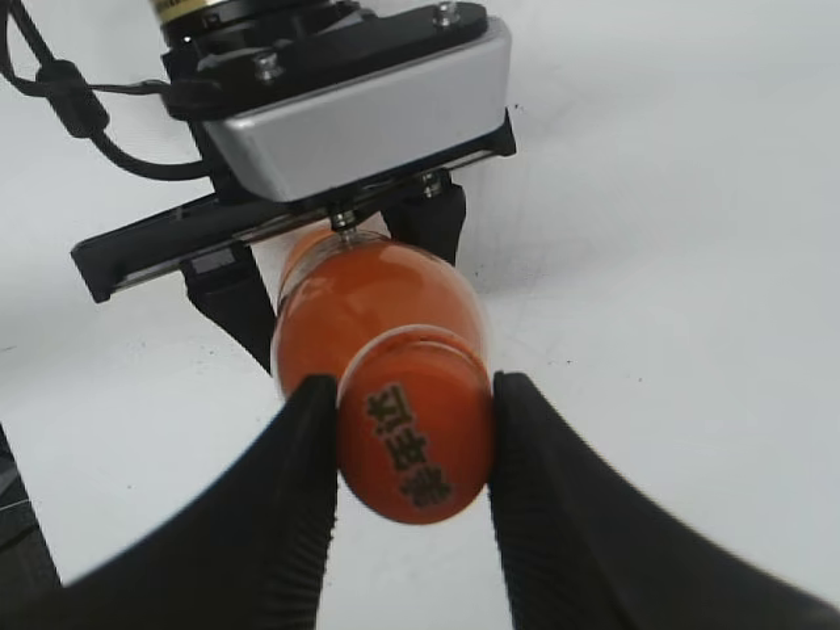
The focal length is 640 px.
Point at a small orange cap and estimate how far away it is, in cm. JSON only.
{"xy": [415, 407], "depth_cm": 10.4}
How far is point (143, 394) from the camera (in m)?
0.330
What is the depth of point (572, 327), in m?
0.372
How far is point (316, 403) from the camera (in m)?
0.104
